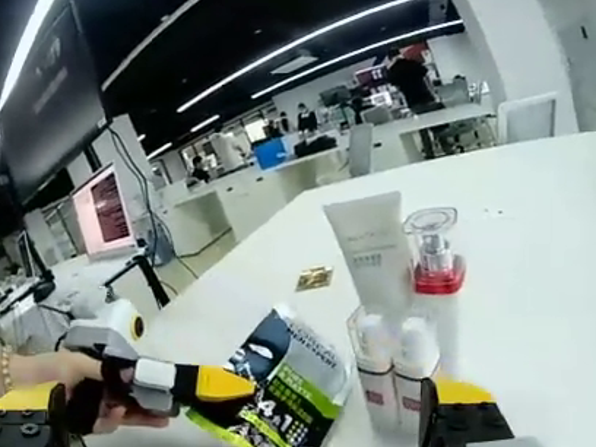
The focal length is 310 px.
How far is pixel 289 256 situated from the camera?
2.297ft

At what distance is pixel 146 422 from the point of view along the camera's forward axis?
0.210 metres

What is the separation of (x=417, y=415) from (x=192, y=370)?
7.15 inches

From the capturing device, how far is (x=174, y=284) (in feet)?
9.943

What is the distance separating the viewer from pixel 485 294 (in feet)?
1.095

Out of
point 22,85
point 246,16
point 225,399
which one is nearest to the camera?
point 225,399

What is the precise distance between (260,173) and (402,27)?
176.27 inches

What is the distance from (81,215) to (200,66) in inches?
168.43

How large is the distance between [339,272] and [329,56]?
18.781ft

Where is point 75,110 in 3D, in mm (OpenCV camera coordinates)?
(-485, -274, 531)

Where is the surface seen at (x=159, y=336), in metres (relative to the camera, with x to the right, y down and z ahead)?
(-0.262, 0.219, 0.525)

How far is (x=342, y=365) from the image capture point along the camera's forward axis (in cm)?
29.0

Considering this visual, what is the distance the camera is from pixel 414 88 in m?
3.726

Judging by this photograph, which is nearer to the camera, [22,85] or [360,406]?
[360,406]

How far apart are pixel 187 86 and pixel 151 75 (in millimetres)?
961

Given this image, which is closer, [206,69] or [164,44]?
[164,44]

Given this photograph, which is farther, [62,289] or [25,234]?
[25,234]

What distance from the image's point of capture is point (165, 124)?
4.968 metres

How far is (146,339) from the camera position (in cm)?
53.0

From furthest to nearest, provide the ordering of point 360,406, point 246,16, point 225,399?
point 246,16
point 360,406
point 225,399

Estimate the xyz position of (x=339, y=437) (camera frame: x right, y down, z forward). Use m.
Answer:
(0.046, 0.189, 0.228)

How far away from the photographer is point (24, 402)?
0.201 feet

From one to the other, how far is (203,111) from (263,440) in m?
5.790
